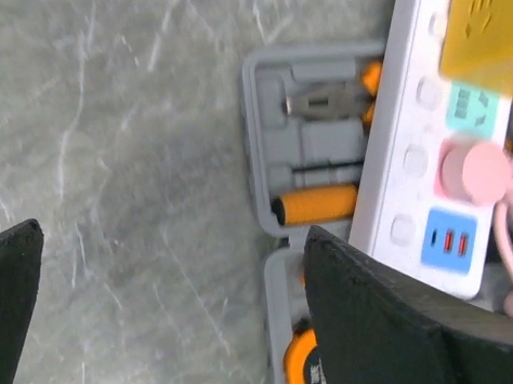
Q: Determine whether the yellow cube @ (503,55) is positioned to the right of the gripper in the frame.
A) No
B) Yes
A: B) Yes
Q: Tell the distance of the fingers tips to the white power strip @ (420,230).
A) 12 cm
B) 4 cm
C) 19 cm
D) 7 cm
A: C) 19 cm
Q: In gripper-forward terms, how far away is the yellow cube from the tips?
A) 12 cm
B) 6 cm
C) 24 cm
A: A) 12 cm
